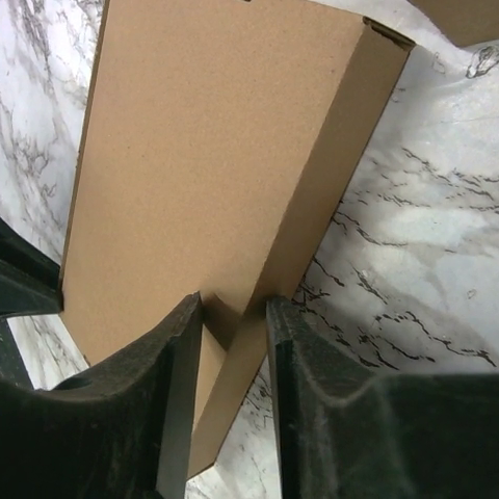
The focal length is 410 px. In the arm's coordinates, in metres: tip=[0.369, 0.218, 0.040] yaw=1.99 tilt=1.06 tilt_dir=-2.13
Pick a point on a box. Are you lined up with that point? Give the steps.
Box: pixel (234, 109)
Spot straight below the gripper: (234, 301)
Offset right in the picture ≈ 0.012 m
Offset up in the picture ≈ 0.065 m
Picture right, in the arm's axes = (cos(yaw), sin(yaw)) = (cos(1.99), sin(1.99)) = (-0.407, 0.913)
Picture up, in the arm's axes = (-sin(yaw), cos(yaw)) = (-0.913, -0.407)
Move = offset right × picture right + offset up × picture up = 0.012 × (-0.407, 0.913) + 0.065 × (-0.913, -0.407) = (-0.064, -0.015) m
Target = tip + move = (0.369, 0.218) + (-0.064, -0.015) = (0.305, 0.203) m
Length of the move = √((-0.064)² + (-0.015)²) = 0.066 m
Lined up (within 0.02 m)? 0.066 ≥ 0.02, so no
